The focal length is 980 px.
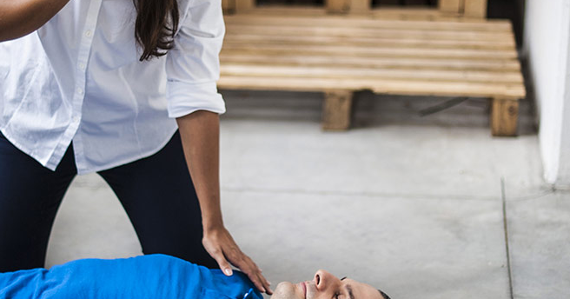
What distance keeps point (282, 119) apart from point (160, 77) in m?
2.16

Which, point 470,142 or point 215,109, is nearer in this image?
point 215,109

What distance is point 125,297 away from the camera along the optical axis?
290 cm

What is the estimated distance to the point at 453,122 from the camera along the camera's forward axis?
18.4 ft

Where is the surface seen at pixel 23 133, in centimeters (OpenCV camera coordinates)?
(-90, -6, 338)

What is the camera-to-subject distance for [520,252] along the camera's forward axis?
417 cm

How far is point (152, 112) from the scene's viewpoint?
3484mm

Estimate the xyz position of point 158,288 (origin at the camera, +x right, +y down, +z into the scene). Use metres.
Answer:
(-0.38, 0.41, 2.93)

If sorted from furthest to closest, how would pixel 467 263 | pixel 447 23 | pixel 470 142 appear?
pixel 447 23 → pixel 470 142 → pixel 467 263

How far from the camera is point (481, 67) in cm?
559

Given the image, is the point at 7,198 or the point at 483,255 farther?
the point at 483,255

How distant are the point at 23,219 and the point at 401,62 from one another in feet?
9.15

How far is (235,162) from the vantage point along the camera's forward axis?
5045 millimetres

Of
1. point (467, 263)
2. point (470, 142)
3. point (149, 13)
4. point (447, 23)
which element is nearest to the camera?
point (149, 13)

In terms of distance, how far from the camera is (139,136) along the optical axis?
3501 mm

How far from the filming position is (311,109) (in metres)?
5.78

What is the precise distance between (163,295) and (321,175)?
6.85ft

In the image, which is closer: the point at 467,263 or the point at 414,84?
the point at 467,263

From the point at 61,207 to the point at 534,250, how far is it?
2148 mm

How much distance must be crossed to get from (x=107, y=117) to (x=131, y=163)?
0.71 feet

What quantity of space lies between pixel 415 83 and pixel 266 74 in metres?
0.82

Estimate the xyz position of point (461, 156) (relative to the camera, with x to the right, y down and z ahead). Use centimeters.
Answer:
(92, 3, 513)

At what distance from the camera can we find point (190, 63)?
329 centimetres
